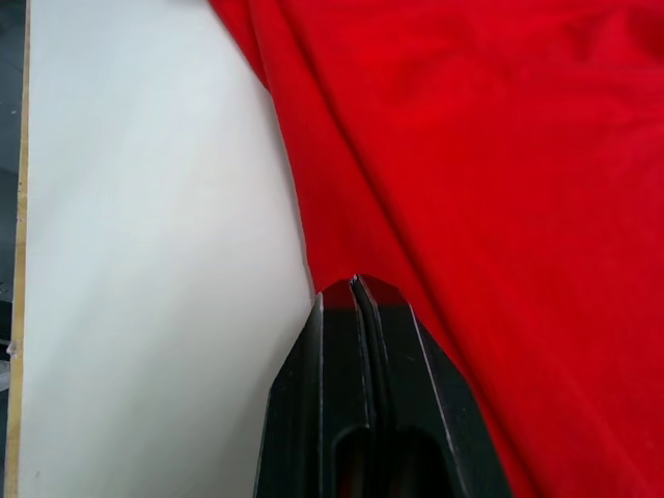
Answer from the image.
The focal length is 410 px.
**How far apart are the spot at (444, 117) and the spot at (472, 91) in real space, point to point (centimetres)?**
Just about 2.2cm.

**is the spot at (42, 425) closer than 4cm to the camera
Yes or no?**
no

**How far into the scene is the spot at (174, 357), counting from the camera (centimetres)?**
Approximately 10.7cm.

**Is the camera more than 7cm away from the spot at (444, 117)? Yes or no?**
yes

